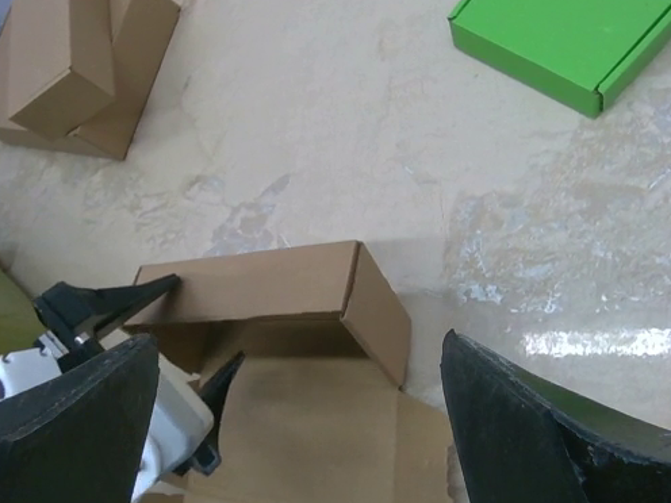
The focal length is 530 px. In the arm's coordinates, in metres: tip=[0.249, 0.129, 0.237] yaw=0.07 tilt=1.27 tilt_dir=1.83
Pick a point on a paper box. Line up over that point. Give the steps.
Paper box: pixel (61, 58)
Spot straight below the gripper: (487, 412)
Gap right in the picture: about -0.308 m
Gap up in the picture: about 0.315 m
Picture right, in the arm's axes = (cos(yaw), sin(yaw)) = (cos(0.07), sin(0.07)) = (0.998, 0.070)
Picture up, in the arm's axes = (-sin(yaw), cos(yaw)) = (-0.070, 0.998)
Move = gap right * picture right + gap up * picture up = -0.308 * (0.998, 0.070) + 0.315 * (-0.070, 0.998) = (-0.329, 0.293) m
Target = tip + move = (0.249, 0.129) + (-0.329, 0.293) = (-0.080, 0.422) m
Distance to move = sqrt((-0.329)^2 + 0.293^2) = 0.441 m
Lined up already (within 0.02 m)? 0.441 >= 0.02, so no
